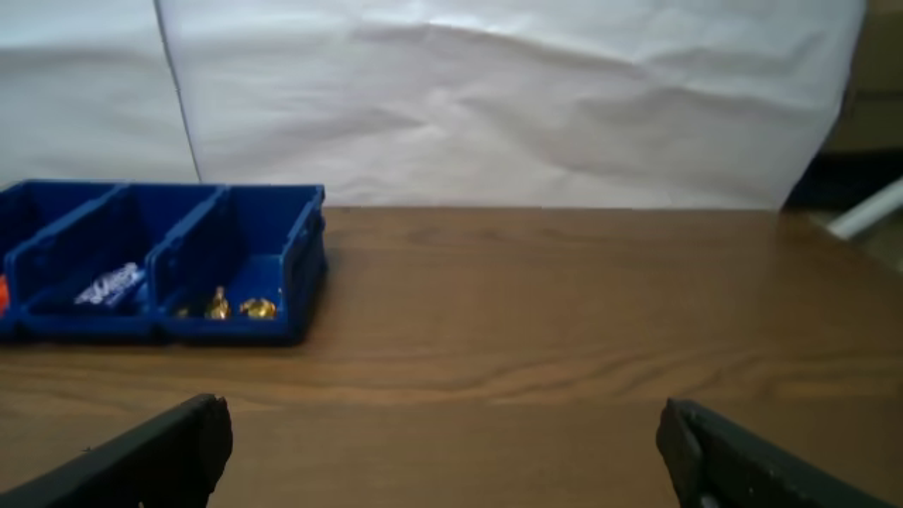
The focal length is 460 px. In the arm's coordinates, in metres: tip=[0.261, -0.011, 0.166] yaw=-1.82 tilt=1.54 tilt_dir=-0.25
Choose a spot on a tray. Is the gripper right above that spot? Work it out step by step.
Tray: pixel (268, 225)
Going straight down, the gripper lands: below the image
Gap right in the image ≈ -0.190 m
Gap up in the image ≈ 0.354 m
Image right, in the arm's axes = (cos(yaw), sin(yaw)) = (cos(-1.82), sin(-1.82)) = (-0.247, -0.969)
Image up, in the arm's axes = (-sin(yaw), cos(yaw)) = (0.969, -0.247)
Move = gap right · image right + gap up · image up = -0.190 · (-0.247, -0.969) + 0.354 · (0.969, -0.247) = (0.390, 0.097) m
Goal = tip + move = (0.261, -0.011) + (0.390, 0.097) = (0.651, 0.086) m
Distance to move = √(0.390² + 0.097²) = 0.402 m
Lined up (within 0.02 m)? 0.402 ≥ 0.02, so no
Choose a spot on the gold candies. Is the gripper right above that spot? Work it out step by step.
Gold candies: pixel (217, 308)
Going straight down, the gripper lands: below the image
Gap right in the image ≈ -0.204 m
Gap up in the image ≈ 0.253 m
Image right, in the arm's axes = (cos(yaw), sin(yaw)) = (cos(-1.82), sin(-1.82)) = (-0.247, -0.969)
Image up, in the arm's axes = (-sin(yaw), cos(yaw)) = (0.969, -0.247)
Move = gap right · image right + gap up · image up = -0.204 · (-0.247, -0.969) + 0.253 · (0.969, -0.247) = (0.296, 0.135) m
Goal = tip + move = (0.261, -0.011) + (0.296, 0.135) = (0.557, 0.124) m
Distance to move = √(0.296² + 0.135²) = 0.325 m
Lined up (within 0.02 m)? 0.325 ≥ 0.02, so no
